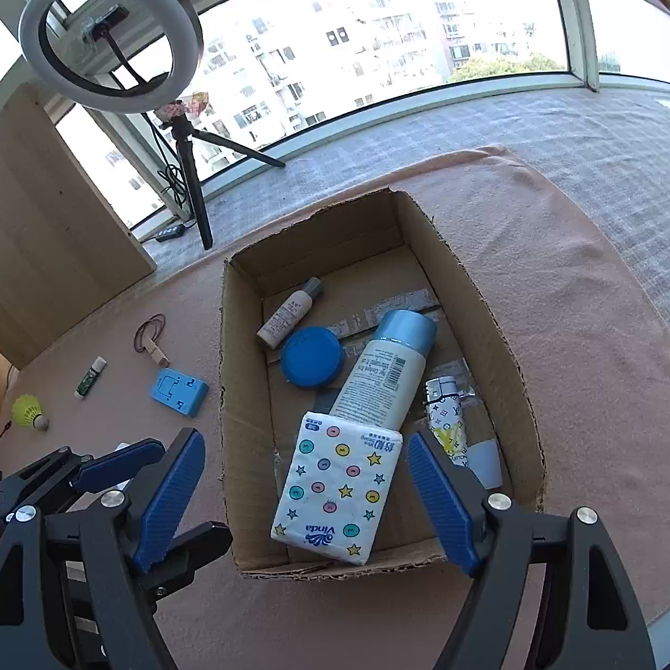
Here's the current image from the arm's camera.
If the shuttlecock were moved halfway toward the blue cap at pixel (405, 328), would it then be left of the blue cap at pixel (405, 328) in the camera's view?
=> Yes.
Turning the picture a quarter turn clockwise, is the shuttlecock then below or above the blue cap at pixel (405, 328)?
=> Above.
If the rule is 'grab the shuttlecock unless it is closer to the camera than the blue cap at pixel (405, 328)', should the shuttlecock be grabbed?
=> Yes.
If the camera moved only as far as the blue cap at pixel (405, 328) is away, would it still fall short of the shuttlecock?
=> Yes.
